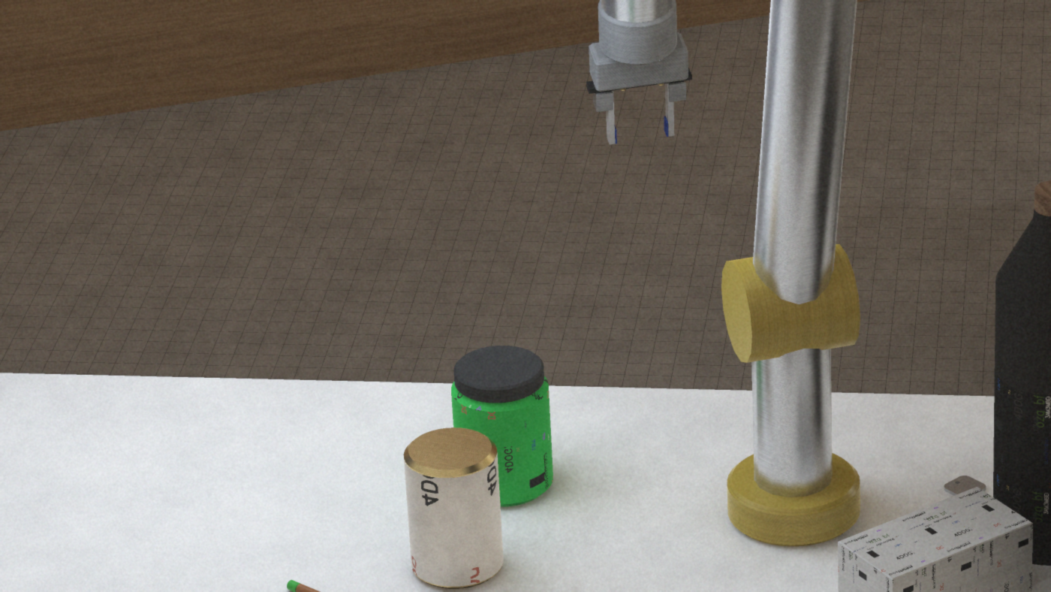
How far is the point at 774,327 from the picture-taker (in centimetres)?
304.0

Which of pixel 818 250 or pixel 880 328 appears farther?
pixel 880 328

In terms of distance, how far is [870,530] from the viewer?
3.014 m

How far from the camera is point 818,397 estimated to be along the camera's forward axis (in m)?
3.093

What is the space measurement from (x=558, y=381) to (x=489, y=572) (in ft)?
5.036

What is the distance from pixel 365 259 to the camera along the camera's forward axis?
4927mm

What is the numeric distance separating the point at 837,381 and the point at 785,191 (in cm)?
164.5

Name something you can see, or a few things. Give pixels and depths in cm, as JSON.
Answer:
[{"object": "can", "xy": [453, 508], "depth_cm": 305.7}]

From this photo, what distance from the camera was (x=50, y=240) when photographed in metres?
5.017

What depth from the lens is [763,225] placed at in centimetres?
300.8

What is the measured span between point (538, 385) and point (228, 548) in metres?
0.285

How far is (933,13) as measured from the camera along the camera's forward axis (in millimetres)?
5513

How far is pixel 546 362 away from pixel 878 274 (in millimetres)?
454

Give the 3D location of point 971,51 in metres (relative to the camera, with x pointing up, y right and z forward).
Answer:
(0.338, 0.617, 5.395)

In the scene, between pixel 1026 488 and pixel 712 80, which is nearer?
pixel 1026 488

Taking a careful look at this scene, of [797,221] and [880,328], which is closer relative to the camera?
[797,221]

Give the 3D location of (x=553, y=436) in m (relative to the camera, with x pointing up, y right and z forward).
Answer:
(-0.119, 0.024, 3.303)

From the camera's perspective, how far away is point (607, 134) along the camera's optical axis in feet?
11.416
